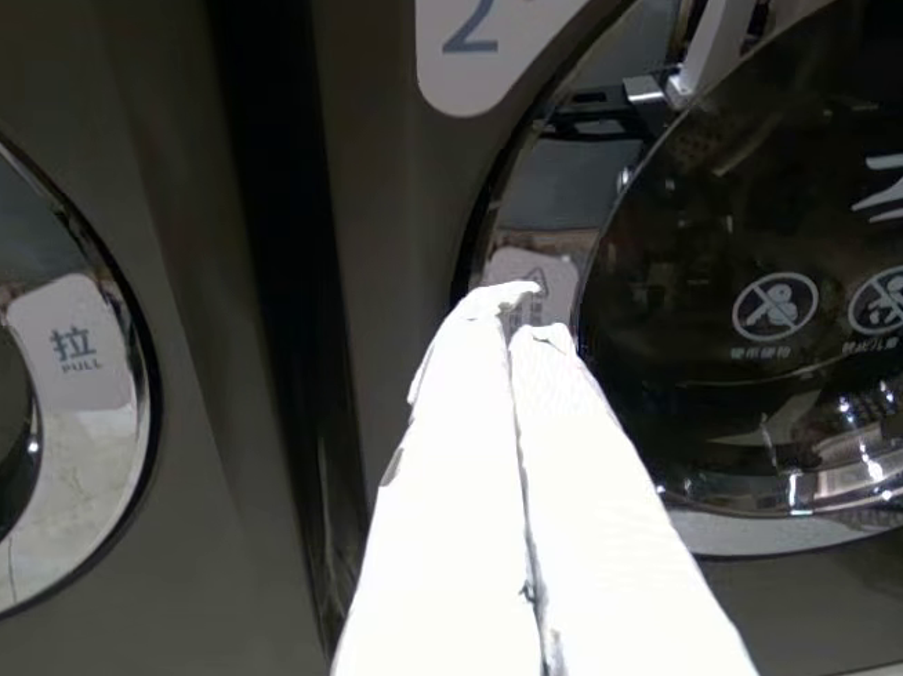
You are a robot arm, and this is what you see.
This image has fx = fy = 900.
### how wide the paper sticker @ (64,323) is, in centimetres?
About 6.1 cm, judging by the image.

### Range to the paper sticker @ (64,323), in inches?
It's roughly 20.6 in from the lens.

